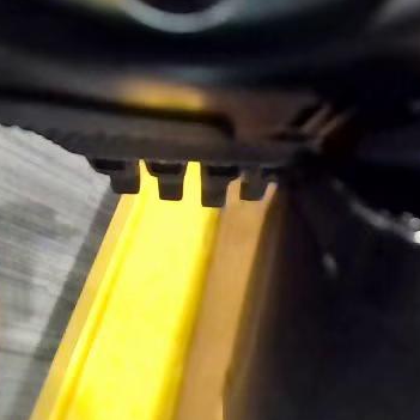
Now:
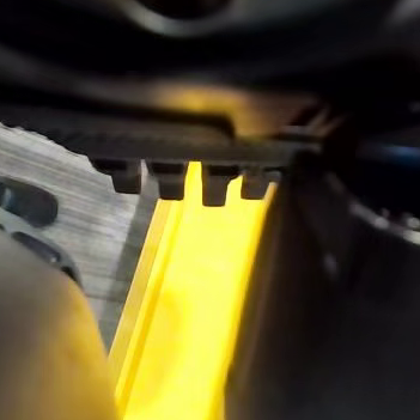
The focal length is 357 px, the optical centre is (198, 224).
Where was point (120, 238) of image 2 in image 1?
[54, 291]
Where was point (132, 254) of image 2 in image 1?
[66, 308]
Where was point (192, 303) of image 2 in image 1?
[121, 360]
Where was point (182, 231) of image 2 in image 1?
[117, 287]
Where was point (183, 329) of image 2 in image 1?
[111, 388]
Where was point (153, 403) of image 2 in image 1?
out of view
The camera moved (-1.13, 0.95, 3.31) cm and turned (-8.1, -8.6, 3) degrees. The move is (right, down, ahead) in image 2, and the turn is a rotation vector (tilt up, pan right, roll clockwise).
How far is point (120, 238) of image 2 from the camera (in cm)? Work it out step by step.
In image 1: (54, 291)
Lens distortion: small
With the camera's turn undone = (54, 291) rotated by (8.1, 8.6, -3) degrees = (117, 243)
Shift in y = 243 − 238 = 5 px, too small to triangulate
Depth by eye ≈ 64.1 cm
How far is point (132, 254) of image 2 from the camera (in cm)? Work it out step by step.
In image 1: (66, 308)
Lens distortion: small
With the camera's turn undone = (66, 308) rotated by (8.1, 8.6, -3) degrees = (129, 259)
Shift in y = 259 − 254 = 5 px, too small to triangulate
Depth by eye ≈ 65.5 cm
